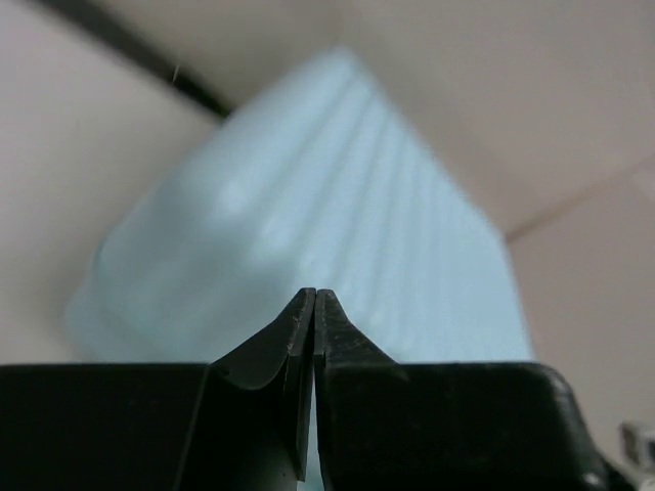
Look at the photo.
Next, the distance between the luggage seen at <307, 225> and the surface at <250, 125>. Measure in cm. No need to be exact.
roughly 9 cm
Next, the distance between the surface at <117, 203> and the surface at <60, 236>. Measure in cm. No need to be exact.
roughly 8 cm
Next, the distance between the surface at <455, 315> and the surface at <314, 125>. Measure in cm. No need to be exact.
roughly 20 cm
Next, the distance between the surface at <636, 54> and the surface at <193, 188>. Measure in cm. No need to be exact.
roughly 74 cm
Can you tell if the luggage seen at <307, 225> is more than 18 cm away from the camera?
yes
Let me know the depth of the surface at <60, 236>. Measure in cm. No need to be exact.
Roughly 38 cm.
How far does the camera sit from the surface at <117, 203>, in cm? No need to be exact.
44 cm.
